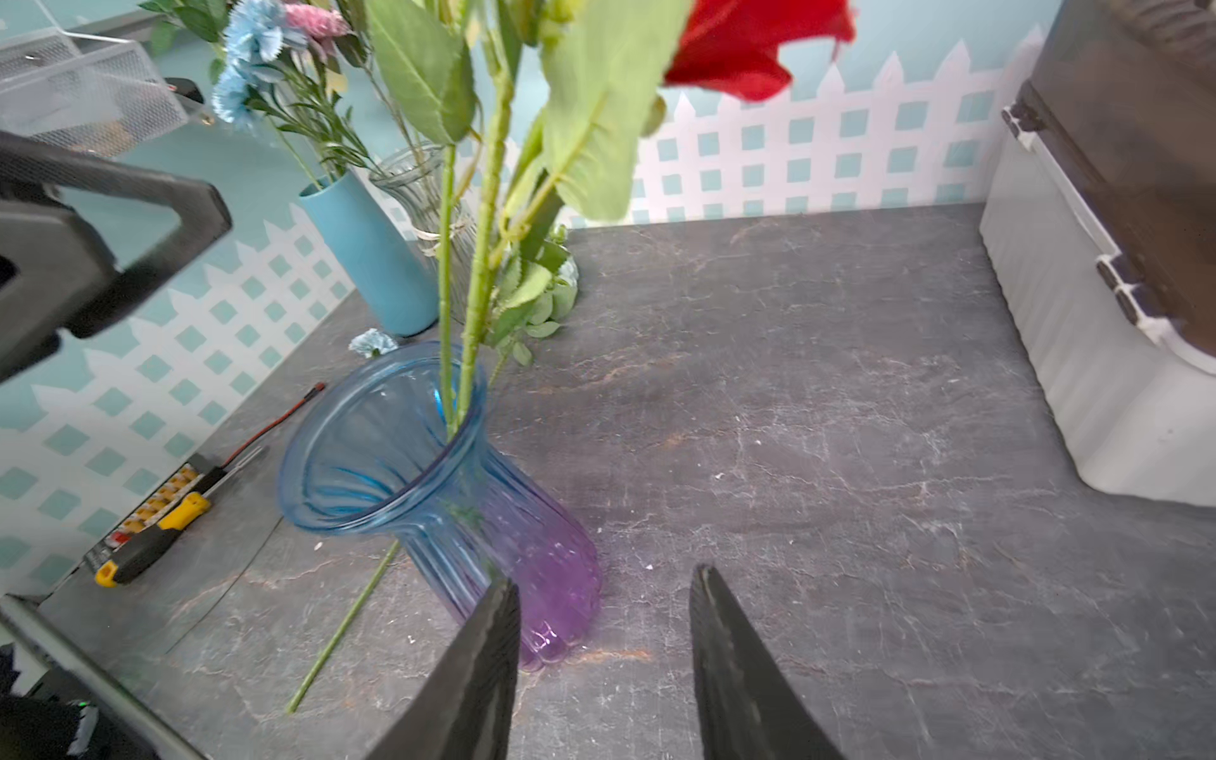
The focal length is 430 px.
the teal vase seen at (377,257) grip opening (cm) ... 8.4
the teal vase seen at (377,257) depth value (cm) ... 57.8
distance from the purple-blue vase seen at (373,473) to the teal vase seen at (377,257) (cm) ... 44.0
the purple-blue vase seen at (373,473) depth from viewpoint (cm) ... 22.6
